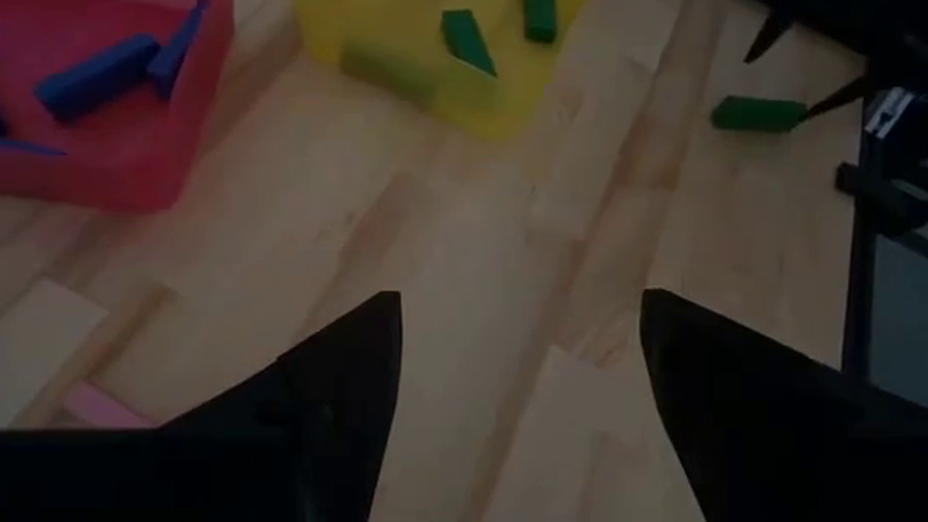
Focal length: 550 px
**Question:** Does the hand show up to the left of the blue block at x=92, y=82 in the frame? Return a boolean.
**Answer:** False

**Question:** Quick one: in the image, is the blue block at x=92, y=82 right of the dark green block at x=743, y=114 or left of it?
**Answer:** Left

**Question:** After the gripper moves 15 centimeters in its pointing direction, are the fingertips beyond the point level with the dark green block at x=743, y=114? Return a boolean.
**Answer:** False

